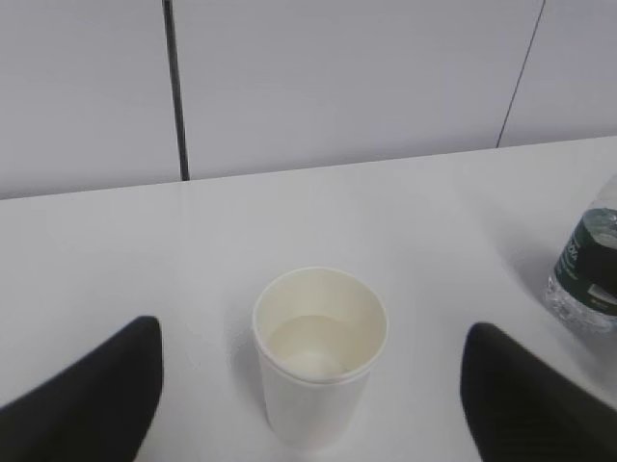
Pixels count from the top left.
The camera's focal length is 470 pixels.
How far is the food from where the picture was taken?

I can't see the food here.

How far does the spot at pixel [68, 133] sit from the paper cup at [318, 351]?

My estimate is 29.1 centimetres.

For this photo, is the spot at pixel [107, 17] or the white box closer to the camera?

I'd need a view that shows the white box, and this one doesn't.

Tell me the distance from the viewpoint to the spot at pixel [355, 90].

Looks like 46.7 centimetres.

